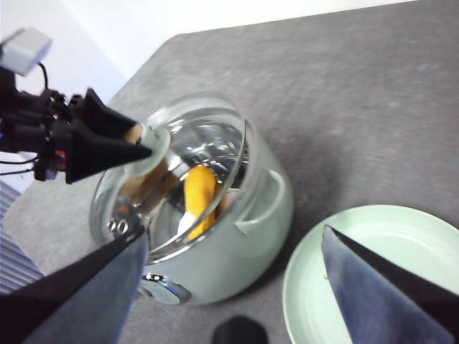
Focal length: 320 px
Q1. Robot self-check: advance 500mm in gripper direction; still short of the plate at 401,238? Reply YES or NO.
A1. NO.

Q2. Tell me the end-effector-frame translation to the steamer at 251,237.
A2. 18mm right, then 122mm down, then 185mm forward.

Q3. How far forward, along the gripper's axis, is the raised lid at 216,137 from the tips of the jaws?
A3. 352mm.

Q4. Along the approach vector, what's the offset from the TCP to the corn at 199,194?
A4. 285mm.

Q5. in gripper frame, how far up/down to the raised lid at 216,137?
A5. 55mm down.

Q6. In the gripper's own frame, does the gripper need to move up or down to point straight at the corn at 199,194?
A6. Down.

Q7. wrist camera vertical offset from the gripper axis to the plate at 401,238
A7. 126mm down.

